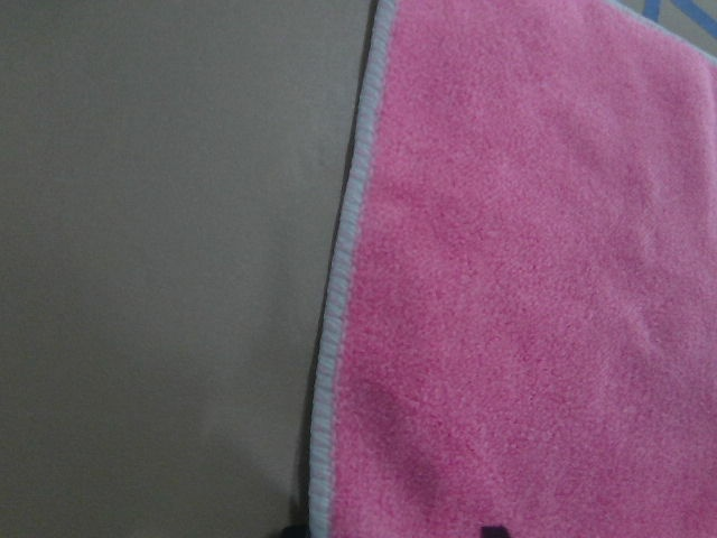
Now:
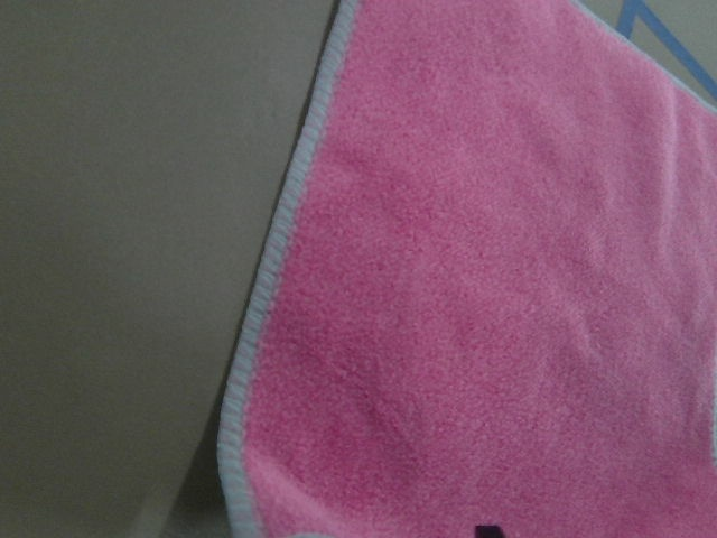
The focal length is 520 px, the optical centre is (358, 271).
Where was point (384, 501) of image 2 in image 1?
[467, 524]
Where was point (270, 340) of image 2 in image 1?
[344, 382]
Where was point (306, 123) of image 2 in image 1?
[353, 165]
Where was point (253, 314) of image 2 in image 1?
[325, 360]
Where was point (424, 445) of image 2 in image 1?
[499, 463]
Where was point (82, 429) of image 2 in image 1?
[184, 492]
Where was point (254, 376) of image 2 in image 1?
[335, 420]
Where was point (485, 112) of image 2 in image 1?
[524, 124]
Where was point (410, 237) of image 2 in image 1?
[464, 261]
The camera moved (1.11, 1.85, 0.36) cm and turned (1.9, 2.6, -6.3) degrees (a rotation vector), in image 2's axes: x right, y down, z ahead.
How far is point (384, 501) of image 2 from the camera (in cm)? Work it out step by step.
In image 1: (467, 524)
Lens distortion: small
With the camera's turn undone = (467, 524) rotated by (-1.9, -2.6, 6.3) degrees = (415, 553)
Parallax in y = 553 − 501 = 52 px
Pixels from centre = 553 − 271 = 282 px
Depth = (focal length × move down − pixels from centre × move ahead) ÷ parallax = (520 × 1.85 − 282 × 0.36) ÷ 52 = (962 − 101.52) ÷ 52 = 860.48 ÷ 52 = 16.5 cm
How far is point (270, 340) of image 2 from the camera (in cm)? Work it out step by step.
In image 1: (344, 382)
Lens distortion: small
With the camera's turn undone = (344, 382) rotated by (-1.9, -2.6, 6.3) degrees = (307, 397)
Parallax in y = 397 − 340 = 57 px
Pixels from centre = 397 − 271 = 126 px
Depth = (focal length × move down − pixels from centre × move ahead) ÷ parallax = (520 × 1.85 − 126 × 0.36) ÷ 57 = (962 − 45.36) ÷ 57 = 916.64 ÷ 57 = 16.1 cm
